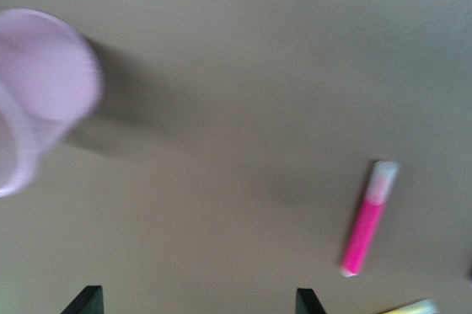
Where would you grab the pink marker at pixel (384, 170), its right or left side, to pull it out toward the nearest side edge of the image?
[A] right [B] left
[A]
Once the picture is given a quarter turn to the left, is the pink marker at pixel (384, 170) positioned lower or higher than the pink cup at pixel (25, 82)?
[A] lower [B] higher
[B]
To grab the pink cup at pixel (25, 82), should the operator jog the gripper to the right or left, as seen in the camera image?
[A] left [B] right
[A]
